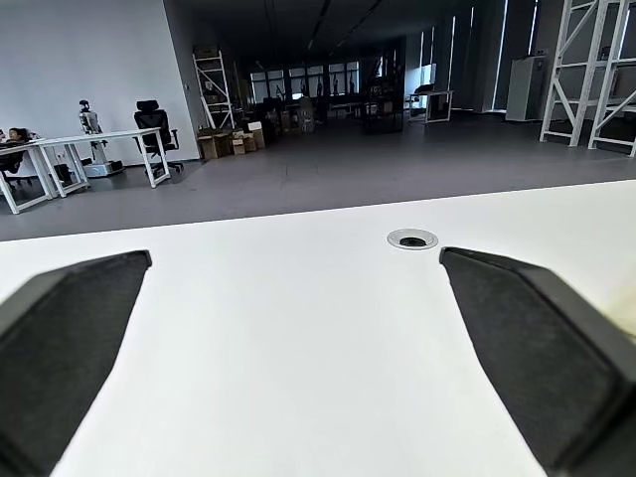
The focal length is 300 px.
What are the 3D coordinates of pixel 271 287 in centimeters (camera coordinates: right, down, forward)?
(-5.2, 4.1, 34.6)

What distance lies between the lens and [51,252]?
1.690ft

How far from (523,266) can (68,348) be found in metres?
0.098

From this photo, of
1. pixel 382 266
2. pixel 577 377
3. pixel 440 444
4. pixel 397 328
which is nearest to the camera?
pixel 577 377

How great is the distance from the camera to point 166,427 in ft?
0.639

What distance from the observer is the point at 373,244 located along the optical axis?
0.427 m

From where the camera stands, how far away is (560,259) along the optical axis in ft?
1.138

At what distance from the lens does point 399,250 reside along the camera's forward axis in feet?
1.322

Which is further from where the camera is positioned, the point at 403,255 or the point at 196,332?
the point at 403,255

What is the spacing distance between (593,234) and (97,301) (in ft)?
1.767

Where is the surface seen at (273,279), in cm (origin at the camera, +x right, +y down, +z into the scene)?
(-5.1, 3.4, 36.0)

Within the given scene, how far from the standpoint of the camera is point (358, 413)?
191 millimetres

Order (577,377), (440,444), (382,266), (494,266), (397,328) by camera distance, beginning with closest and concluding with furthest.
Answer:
(577,377) < (494,266) < (440,444) < (397,328) < (382,266)

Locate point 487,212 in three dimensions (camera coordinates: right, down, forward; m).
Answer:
(0.286, -0.066, 0.504)

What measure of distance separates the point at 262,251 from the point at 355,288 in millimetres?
167

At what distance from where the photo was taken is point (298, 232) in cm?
49.8

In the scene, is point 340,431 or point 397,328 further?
point 397,328

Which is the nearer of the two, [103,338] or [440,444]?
[103,338]

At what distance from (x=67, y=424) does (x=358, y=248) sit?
0.378 m

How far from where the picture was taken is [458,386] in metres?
0.203

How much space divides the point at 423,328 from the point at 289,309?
0.419 feet

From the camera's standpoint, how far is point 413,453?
166mm

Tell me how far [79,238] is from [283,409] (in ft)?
1.942
